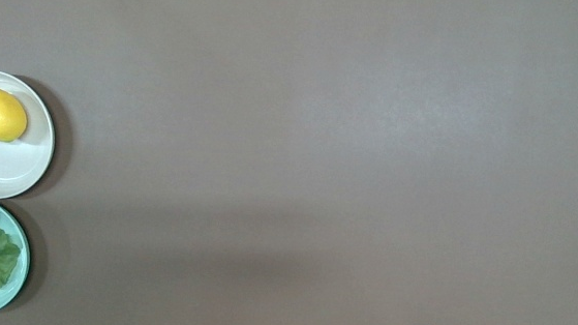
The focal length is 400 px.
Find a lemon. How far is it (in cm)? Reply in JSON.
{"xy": [6, 111], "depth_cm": 59.1}
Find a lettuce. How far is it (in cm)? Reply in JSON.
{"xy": [4, 253], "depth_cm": 64.0}
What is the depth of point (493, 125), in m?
0.602
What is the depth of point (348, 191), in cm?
62.1
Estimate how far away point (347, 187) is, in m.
0.620
